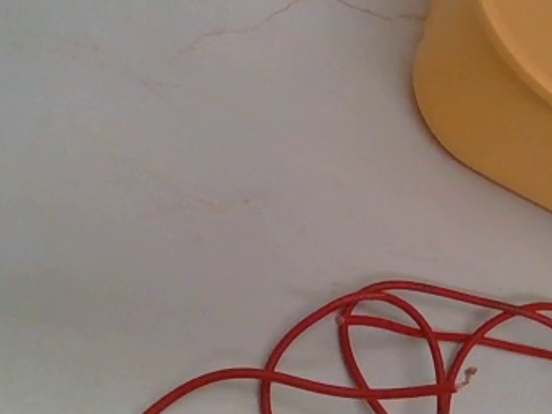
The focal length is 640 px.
<question>Find the distance between the table @ column 15, row 130 and the camera. Round it. Say it as you would aloud. Don't guess: give 'missing' if it isn't shown.</question>
<answer>twenty-one centimetres</answer>
<question>The surface at column 47, row 105 — depth? Round it. Say it as you would aloud.</question>
<answer>twenty-two centimetres</answer>
